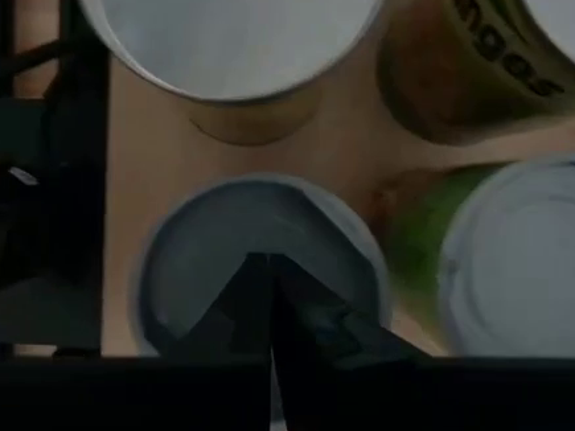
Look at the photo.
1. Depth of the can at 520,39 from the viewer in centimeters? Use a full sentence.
Along the camera's viewing axis, the can at 520,39 is 9.1 cm out.
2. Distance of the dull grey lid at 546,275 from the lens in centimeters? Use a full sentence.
The dull grey lid at 546,275 appears at a camera distance of 10.5 cm.
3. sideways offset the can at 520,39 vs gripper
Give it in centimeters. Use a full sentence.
Lining my fingers up with the can at 520,39 takes a sideways move of 5.2 cm right.
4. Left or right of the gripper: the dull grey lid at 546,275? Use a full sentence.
Horizontally, the dull grey lid at 546,275 is offset from the gripper to the right.
